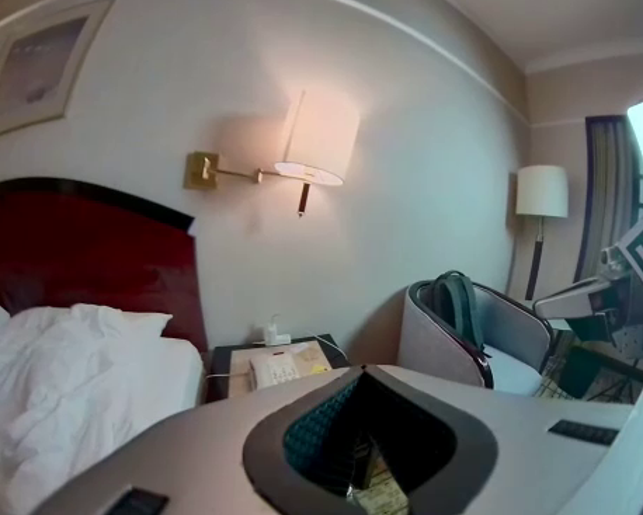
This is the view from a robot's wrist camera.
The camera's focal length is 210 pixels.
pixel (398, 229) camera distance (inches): 39.6
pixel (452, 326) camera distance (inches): 33.6
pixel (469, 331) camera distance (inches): 34.5
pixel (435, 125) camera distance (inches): 37.8
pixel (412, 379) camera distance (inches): 3.3
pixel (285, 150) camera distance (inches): 24.0
